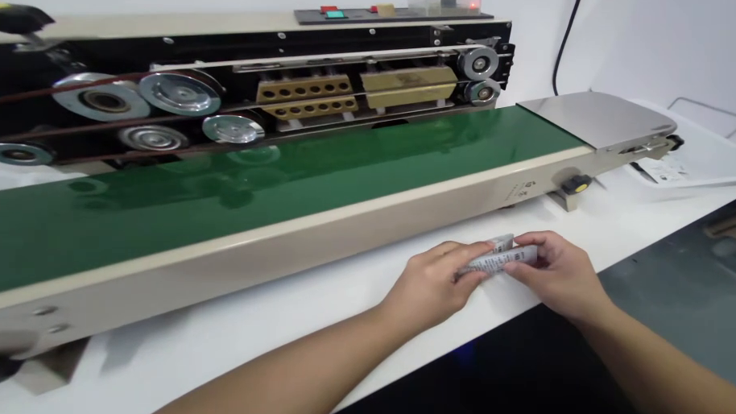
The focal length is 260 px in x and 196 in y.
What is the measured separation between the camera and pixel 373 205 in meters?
0.223

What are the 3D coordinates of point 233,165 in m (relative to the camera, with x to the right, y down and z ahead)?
(-0.146, -0.067, 0.358)

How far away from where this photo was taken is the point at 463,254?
23.4 centimetres

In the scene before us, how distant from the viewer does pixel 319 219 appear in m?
0.223

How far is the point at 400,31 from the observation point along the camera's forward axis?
0.840ft

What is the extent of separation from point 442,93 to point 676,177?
429 millimetres

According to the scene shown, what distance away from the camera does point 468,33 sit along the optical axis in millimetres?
261

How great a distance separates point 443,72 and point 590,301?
0.350 meters

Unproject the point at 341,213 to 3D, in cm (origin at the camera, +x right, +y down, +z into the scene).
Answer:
(-1.8, 0.6, 22.3)

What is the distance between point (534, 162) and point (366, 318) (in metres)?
0.246

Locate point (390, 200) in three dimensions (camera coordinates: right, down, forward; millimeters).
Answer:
(19, -7, 223)

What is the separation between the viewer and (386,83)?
27.4 centimetres

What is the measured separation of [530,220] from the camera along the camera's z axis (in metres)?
0.322

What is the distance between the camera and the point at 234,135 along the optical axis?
31.6cm

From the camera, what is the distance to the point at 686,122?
324 millimetres

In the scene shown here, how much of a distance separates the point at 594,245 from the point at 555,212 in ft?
0.245
